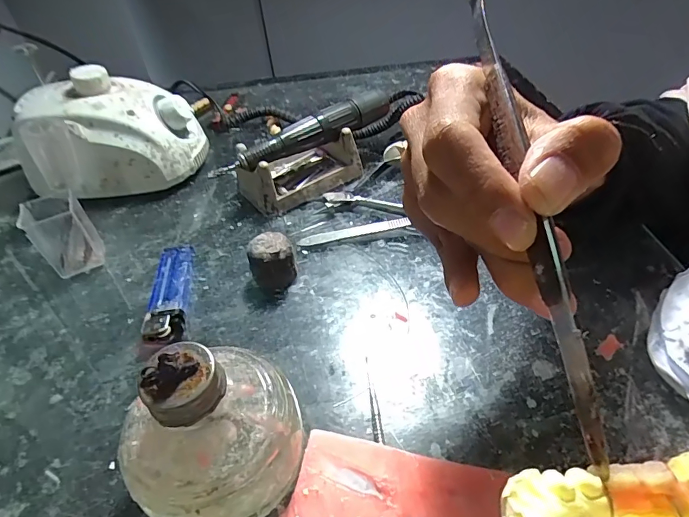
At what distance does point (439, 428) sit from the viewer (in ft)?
0.72

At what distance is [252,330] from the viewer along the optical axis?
274 millimetres

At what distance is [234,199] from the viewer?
0.38 m

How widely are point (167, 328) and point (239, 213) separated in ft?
0.42

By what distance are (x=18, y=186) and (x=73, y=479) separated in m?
0.38

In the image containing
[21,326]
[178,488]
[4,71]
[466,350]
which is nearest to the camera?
[178,488]

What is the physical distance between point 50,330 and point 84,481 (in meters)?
0.11

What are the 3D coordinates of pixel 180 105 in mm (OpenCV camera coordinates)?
(-145, -136, 386)

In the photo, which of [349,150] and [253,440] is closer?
[253,440]

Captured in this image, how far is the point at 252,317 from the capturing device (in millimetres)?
282

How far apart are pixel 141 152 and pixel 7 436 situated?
23.1 cm

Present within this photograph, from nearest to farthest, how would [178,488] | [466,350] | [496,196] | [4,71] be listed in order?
[496,196] < [178,488] < [466,350] < [4,71]

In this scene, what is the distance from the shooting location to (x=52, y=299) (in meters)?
0.31

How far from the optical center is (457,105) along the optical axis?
14.4 centimetres

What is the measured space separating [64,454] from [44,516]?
0.095 feet

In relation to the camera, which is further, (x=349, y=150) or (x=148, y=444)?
(x=349, y=150)

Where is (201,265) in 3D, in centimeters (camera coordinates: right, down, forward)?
(-10.6, 0.5, 32.3)

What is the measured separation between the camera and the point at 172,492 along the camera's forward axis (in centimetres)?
16.4

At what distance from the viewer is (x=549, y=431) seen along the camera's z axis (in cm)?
21.3

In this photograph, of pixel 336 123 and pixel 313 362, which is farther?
pixel 336 123

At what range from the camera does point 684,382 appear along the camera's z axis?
0.21 metres

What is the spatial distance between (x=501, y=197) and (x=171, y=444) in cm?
15.0

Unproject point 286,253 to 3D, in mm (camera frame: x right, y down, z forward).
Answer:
(-38, -3, 287)
